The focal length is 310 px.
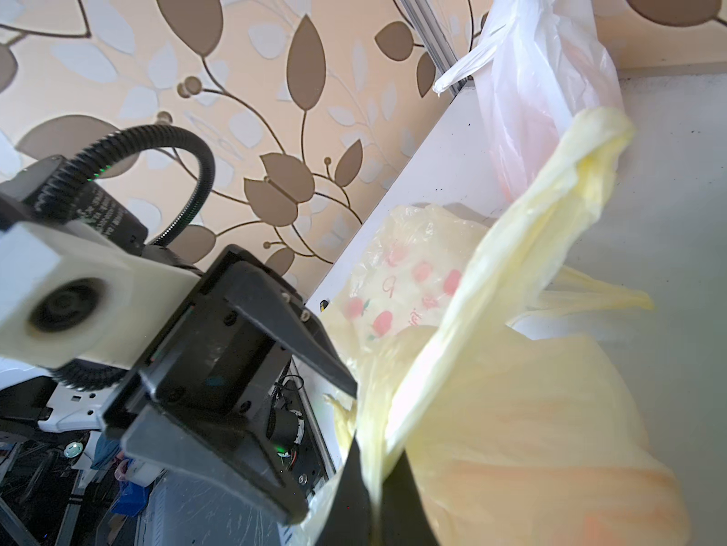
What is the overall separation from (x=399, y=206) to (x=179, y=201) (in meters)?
0.44

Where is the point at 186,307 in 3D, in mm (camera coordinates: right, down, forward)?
(-91, 16, 160)

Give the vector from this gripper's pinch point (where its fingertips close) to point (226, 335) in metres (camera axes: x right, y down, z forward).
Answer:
(-0.077, -0.018, 0.072)

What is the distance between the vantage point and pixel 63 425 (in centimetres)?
38.1

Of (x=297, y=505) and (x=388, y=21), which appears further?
(x=388, y=21)

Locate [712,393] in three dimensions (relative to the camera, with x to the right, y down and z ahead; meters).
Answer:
(0.295, 0.096, 0.251)

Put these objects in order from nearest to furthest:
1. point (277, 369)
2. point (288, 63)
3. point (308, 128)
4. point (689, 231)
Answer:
point (277, 369)
point (689, 231)
point (288, 63)
point (308, 128)

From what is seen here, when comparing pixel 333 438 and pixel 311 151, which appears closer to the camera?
pixel 333 438

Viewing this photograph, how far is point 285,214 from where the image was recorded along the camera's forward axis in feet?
2.37

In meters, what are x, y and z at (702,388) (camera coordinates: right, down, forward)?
(0.293, 0.093, 0.256)

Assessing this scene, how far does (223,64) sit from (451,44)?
0.49m

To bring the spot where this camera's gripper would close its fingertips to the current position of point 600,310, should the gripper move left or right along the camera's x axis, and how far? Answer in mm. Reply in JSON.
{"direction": "right", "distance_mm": 259}

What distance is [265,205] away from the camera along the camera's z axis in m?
0.70

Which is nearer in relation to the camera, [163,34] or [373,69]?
[163,34]

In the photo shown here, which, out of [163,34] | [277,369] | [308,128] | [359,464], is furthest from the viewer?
[308,128]

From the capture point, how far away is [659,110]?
380 mm

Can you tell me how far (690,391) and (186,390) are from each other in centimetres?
39.1

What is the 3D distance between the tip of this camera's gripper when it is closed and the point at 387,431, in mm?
22

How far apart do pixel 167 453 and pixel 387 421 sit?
0.12 metres

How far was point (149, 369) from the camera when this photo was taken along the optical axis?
0.488 ft

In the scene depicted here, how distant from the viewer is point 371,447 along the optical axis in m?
0.08

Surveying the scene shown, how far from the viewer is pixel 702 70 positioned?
368mm

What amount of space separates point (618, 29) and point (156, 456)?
0.67m

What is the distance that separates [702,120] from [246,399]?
1.784 feet

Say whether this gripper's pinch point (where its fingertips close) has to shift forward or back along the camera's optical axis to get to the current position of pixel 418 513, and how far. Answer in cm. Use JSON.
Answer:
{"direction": "back", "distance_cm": 3.2}

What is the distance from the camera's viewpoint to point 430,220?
1.739 ft

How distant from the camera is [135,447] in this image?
141 millimetres
